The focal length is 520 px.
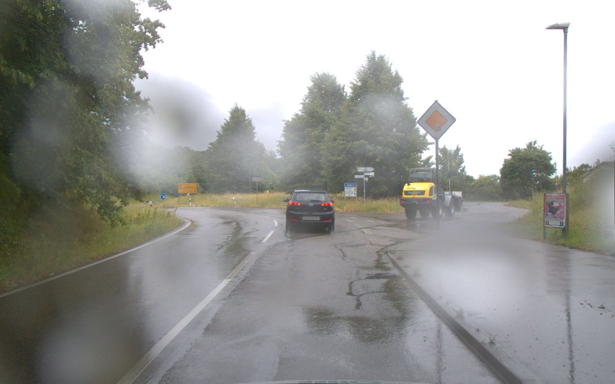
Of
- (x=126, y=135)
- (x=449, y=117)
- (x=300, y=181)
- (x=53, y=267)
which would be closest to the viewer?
(x=53, y=267)

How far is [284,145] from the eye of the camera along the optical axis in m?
51.2

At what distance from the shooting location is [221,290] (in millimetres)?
8251

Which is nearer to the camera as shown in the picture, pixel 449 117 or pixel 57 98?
pixel 57 98

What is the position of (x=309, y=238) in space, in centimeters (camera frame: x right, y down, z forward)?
(-11, 147, 1597)

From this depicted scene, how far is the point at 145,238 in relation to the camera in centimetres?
1577

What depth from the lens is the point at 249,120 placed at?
69631 millimetres

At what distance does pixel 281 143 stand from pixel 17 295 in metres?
44.1

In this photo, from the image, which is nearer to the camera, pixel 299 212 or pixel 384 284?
pixel 384 284

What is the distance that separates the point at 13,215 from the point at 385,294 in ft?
31.0

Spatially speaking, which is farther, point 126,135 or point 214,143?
point 214,143

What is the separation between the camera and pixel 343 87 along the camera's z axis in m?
51.5

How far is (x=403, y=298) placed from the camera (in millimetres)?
7496

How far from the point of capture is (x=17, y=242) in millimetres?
12350

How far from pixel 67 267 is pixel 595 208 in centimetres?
1361

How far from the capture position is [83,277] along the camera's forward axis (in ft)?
30.8

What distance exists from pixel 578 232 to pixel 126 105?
13495mm

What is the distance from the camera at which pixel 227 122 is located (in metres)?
68.6

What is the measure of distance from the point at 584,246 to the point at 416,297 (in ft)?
21.0

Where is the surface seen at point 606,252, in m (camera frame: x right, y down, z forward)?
(6.20, 1.29, 10.91)

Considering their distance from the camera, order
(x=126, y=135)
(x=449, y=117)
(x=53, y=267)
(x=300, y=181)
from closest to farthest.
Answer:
1. (x=53, y=267)
2. (x=449, y=117)
3. (x=126, y=135)
4. (x=300, y=181)

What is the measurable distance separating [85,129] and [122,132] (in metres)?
6.40

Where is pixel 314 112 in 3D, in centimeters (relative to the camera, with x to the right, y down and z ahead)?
(22, -711, 5073)
